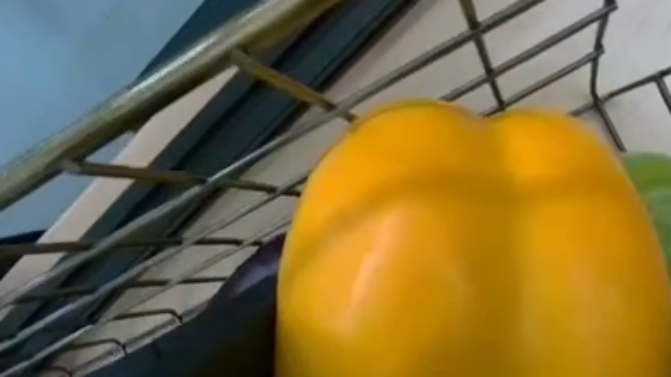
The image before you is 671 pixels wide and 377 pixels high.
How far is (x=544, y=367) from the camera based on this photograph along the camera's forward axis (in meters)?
0.07

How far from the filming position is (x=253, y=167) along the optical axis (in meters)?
0.21

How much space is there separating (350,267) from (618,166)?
0.158 ft

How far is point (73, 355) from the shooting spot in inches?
9.19

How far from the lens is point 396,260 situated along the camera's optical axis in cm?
7.9

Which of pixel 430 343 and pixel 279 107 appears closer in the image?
pixel 430 343

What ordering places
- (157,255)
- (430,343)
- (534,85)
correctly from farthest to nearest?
1. (157,255)
2. (534,85)
3. (430,343)

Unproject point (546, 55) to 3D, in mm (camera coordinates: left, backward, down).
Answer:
(-70, -178, -44)

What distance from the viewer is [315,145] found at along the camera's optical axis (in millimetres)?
199

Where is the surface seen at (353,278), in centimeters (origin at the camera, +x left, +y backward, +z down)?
(-0.3, -8.1, 1.3)

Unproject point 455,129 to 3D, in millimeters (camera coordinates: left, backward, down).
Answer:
(-20, -90, -10)

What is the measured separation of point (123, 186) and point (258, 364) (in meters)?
0.14

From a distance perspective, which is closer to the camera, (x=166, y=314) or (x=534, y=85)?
(x=534, y=85)

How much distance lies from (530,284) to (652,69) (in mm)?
130

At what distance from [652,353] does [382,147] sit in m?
0.05

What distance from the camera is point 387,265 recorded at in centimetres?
7.9

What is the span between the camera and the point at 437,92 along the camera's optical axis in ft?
0.62

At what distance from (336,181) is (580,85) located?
0.12 meters

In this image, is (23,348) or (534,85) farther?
(23,348)

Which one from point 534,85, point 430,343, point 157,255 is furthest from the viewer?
point 157,255

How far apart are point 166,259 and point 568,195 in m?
0.16

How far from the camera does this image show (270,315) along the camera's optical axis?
0.10 metres

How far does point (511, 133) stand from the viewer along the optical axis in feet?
0.30
